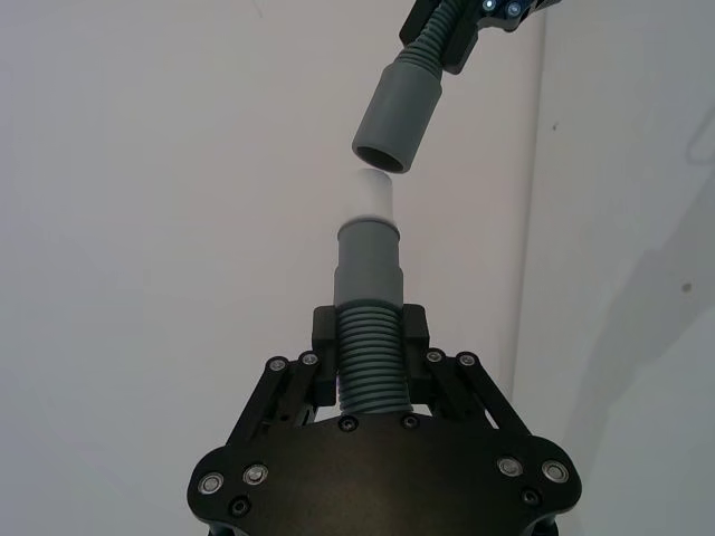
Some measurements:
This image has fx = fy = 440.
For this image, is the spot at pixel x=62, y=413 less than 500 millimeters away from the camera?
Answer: Yes.
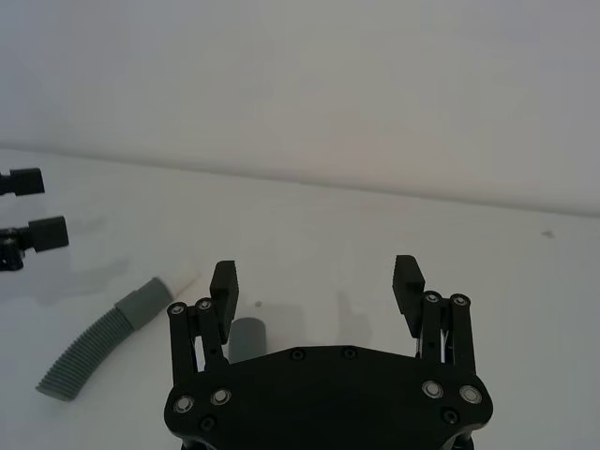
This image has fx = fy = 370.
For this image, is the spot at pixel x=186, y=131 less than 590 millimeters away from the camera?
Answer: Yes.
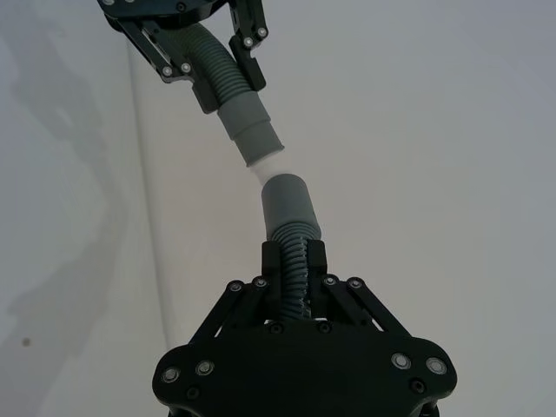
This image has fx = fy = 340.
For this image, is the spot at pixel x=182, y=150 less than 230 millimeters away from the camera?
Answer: No.
